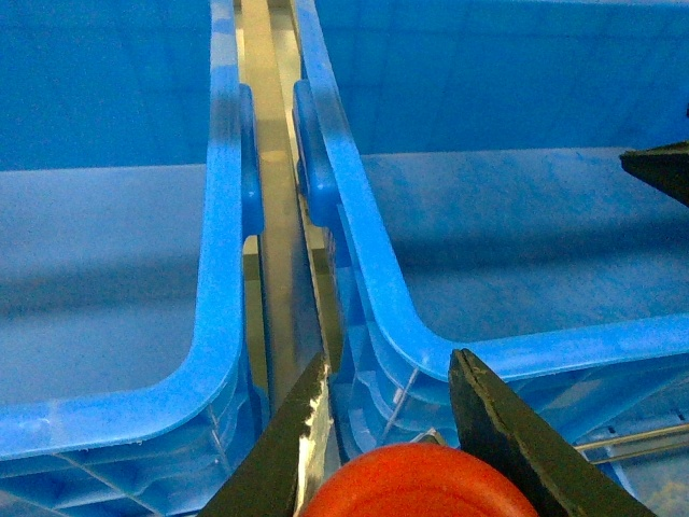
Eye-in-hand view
Operator: Which is further into the scene, the point at (x=78, y=298) or the point at (x=359, y=498)? Reply in plain English.
Robot: Of the point at (x=78, y=298) and the point at (x=359, y=498), the more distant from the viewpoint is the point at (x=78, y=298).
Operator: What's the distance from my viewpoint to the red button at (x=415, y=486)? Reply in plain English.
Robot: By my estimate, the red button at (x=415, y=486) is 2.5 in from the camera.
Operator: The point at (x=295, y=352) and the narrow metal strip at (x=275, y=215): which of them is farther from the lens? Reply in plain English.
Robot: Checking the point at (x=295, y=352) against the narrow metal strip at (x=275, y=215), the farther from the camera turns out to be the narrow metal strip at (x=275, y=215).
Operator: Depth reading at the point at (x=333, y=33)? Reply in plain English.
Robot: The point at (x=333, y=33) has a depth from the camera of 13.6 in.
